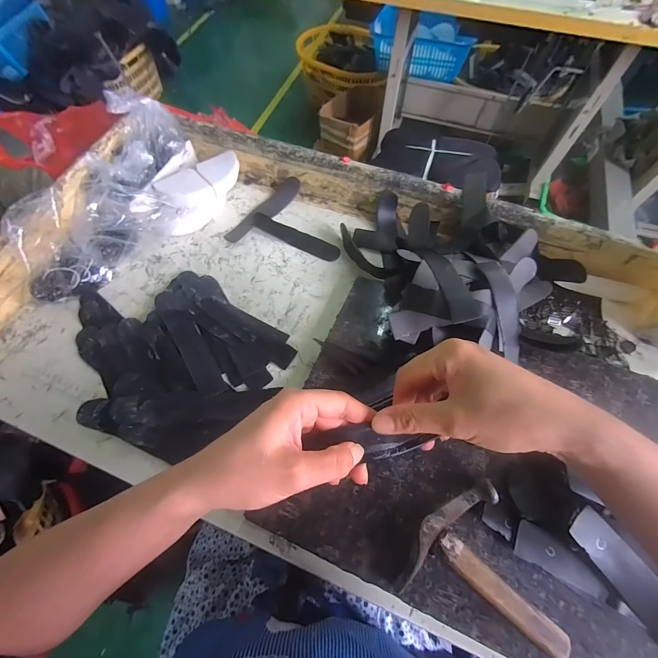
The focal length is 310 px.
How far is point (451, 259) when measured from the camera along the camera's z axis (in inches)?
17.34

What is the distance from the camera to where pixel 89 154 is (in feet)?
1.72

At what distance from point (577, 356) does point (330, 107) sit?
1677mm

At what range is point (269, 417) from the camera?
0.713ft

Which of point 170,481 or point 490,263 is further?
point 490,263

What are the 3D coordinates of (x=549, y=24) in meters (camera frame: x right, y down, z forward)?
(0.689, -0.954, 0.982)

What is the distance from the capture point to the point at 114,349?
0.46 meters

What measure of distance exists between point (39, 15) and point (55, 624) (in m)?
2.53

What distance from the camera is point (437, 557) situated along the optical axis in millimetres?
337

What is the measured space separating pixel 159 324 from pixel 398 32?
140.4cm

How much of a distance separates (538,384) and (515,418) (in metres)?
0.03

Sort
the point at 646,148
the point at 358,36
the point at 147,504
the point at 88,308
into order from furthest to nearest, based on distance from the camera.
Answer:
the point at 358,36, the point at 646,148, the point at 88,308, the point at 147,504

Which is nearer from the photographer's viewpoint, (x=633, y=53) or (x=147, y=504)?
(x=147, y=504)

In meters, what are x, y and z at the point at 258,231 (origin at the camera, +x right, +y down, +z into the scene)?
(-0.125, -0.172, 0.557)

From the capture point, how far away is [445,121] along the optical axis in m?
1.62

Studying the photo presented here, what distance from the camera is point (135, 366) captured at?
0.45 m

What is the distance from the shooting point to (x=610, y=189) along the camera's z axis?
4.022ft

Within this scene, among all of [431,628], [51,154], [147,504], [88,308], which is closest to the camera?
[147,504]

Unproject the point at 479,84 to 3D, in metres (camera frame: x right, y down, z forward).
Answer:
(0.755, -1.227, 1.574)

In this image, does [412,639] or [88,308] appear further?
[88,308]

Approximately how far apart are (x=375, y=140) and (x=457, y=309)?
4.830 ft

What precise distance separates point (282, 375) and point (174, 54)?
234.6cm

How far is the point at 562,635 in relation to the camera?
296 millimetres
